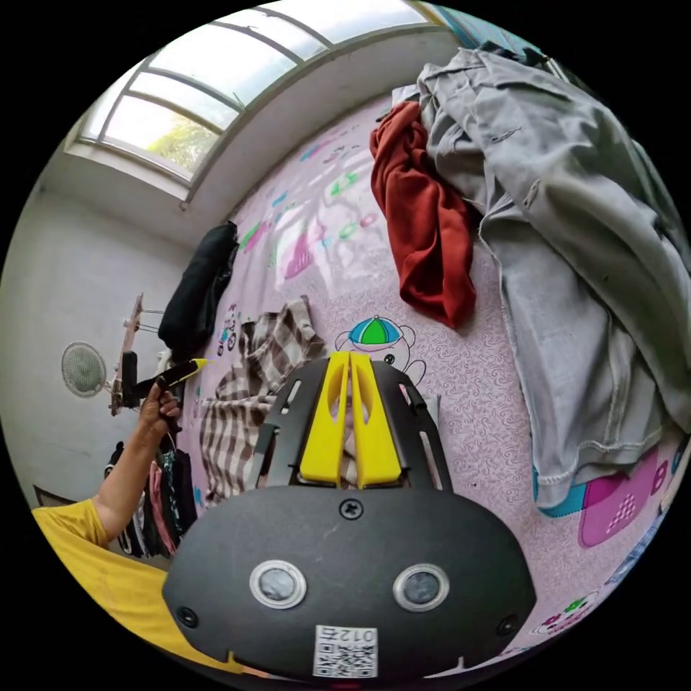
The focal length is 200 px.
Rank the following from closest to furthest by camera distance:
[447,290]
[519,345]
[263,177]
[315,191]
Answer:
[519,345] → [447,290] → [315,191] → [263,177]

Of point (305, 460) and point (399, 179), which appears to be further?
point (399, 179)

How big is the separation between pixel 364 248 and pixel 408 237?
113 mm

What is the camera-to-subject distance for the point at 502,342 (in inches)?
6.29

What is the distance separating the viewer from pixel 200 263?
63.7 centimetres

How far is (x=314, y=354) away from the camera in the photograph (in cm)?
28.1

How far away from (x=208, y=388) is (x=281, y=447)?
637mm

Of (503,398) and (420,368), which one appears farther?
(420,368)

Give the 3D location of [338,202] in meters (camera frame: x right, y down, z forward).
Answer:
(-0.016, -0.337, 0.384)

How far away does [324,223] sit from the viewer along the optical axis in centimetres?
38.9

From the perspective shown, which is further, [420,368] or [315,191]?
[315,191]

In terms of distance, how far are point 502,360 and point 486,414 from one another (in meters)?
0.052

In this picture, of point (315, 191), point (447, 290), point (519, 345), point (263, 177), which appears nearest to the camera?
point (519, 345)

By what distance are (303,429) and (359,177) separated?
538 millimetres

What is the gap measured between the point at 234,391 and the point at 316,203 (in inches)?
19.79

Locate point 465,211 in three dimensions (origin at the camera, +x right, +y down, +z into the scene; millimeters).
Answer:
(141, -163, 178)

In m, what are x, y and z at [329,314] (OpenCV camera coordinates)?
(-0.025, -0.055, 0.301)

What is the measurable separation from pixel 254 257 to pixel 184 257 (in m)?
1.833

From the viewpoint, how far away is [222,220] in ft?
4.607

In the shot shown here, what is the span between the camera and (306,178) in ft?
1.844

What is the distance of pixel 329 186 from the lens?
438mm

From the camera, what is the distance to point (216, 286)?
667 millimetres

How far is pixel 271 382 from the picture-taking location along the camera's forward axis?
303mm
